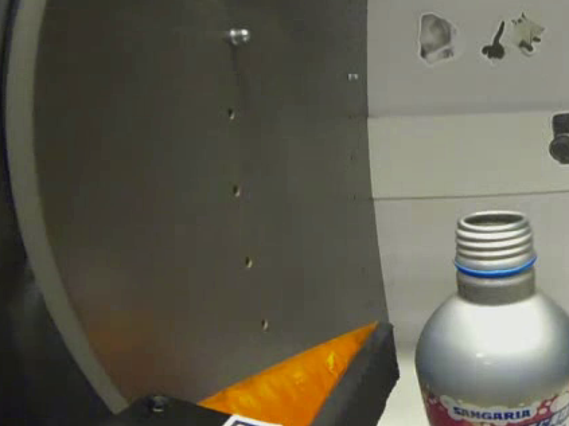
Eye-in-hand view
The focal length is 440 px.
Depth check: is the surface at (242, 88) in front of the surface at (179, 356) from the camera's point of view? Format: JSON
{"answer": false}
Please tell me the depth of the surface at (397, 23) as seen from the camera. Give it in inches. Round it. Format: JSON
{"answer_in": 13}
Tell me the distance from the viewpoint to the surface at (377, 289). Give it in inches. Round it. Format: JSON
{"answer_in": 14}
